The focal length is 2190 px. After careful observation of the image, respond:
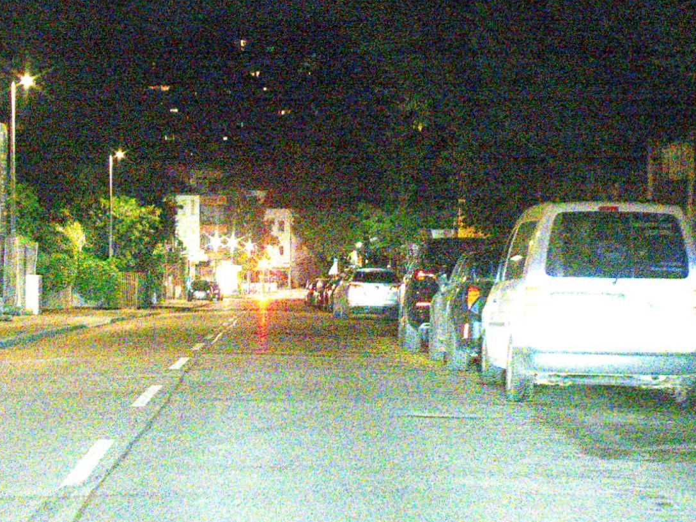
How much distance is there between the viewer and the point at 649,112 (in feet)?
130

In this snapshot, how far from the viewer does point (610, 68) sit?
35254 mm

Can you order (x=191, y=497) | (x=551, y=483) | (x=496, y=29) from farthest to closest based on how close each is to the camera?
(x=496, y=29) > (x=551, y=483) > (x=191, y=497)

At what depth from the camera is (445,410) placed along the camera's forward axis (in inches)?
707

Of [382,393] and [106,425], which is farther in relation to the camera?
[382,393]

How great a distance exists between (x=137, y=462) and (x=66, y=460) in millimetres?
458

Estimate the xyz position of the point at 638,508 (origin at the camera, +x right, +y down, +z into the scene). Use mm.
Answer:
(1552, 1312, 11742)

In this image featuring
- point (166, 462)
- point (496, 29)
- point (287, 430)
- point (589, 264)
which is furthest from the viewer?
point (496, 29)

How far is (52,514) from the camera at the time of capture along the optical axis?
36.9ft

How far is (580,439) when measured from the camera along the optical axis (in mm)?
15656

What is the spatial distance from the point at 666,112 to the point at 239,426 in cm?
2220

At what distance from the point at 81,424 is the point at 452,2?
92.2ft

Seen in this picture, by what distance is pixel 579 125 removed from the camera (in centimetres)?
3788

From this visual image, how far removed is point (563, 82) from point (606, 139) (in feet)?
5.03

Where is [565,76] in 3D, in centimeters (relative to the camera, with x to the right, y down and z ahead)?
(365, -308, 3678)

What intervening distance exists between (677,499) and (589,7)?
61.6ft

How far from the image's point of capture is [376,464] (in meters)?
13.8

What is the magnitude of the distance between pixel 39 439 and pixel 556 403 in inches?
218

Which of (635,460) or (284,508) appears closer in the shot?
(284,508)

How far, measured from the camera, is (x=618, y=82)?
35.4m

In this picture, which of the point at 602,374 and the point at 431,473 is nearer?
the point at 431,473

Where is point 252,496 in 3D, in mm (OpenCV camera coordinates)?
(-521, 1275, 11918)

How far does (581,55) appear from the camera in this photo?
3792cm
